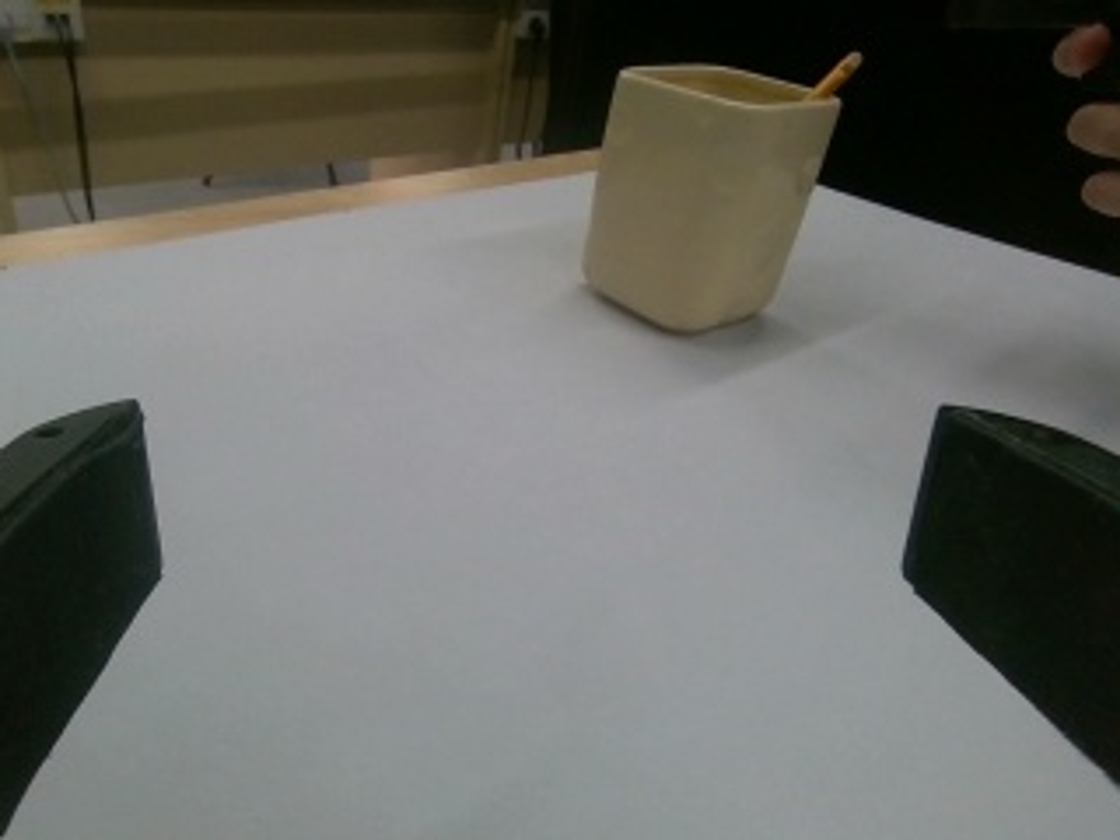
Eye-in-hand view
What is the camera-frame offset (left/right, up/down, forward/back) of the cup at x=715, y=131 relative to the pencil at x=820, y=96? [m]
0.057 to the left; 0.026 down; 0.024 back
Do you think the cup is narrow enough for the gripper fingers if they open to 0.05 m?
No
